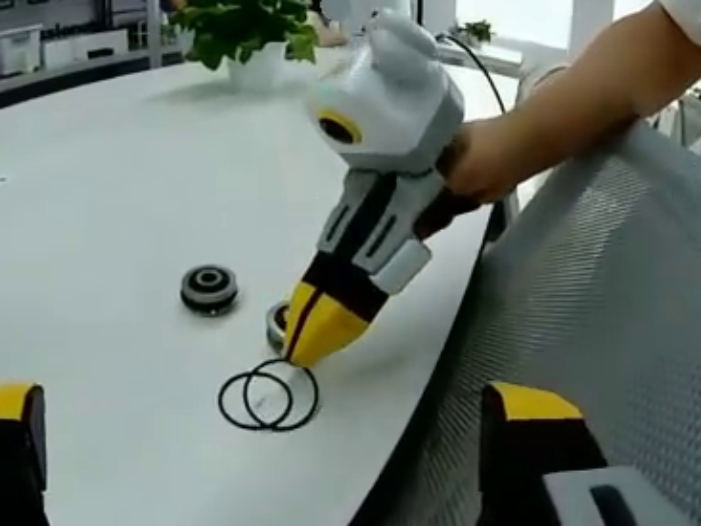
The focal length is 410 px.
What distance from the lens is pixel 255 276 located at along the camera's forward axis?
0.328 meters

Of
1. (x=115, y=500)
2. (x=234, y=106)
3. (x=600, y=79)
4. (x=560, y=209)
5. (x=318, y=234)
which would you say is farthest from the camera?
(x=234, y=106)

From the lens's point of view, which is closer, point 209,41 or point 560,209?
point 560,209

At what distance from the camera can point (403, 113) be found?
19.2 centimetres

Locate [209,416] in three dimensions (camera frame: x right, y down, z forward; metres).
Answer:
(-0.078, 0.092, 0.215)

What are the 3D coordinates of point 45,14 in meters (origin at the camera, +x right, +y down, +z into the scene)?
(-1.951, -1.593, 1.701)

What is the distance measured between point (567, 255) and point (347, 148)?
0.182 metres

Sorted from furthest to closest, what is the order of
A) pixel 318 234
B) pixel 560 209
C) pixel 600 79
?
1. pixel 318 234
2. pixel 560 209
3. pixel 600 79

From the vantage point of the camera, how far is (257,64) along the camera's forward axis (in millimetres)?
846

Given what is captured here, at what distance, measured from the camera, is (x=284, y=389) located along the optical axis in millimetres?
241

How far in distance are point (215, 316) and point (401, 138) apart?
7.18 inches

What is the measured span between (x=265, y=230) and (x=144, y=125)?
0.440 meters

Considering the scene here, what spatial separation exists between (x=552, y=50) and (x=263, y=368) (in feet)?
19.058

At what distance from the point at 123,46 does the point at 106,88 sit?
1.664 m

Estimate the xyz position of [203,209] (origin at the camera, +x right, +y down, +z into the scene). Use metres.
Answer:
(-0.156, -0.056, 0.410)

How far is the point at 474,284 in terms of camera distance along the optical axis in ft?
1.264

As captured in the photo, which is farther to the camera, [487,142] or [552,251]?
[552,251]

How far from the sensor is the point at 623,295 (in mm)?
203

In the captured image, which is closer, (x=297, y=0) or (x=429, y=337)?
(x=429, y=337)

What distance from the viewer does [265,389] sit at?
0.239 metres

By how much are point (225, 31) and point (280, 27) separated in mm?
129

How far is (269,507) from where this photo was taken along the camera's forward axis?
17.6 centimetres

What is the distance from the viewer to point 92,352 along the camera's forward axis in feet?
0.760
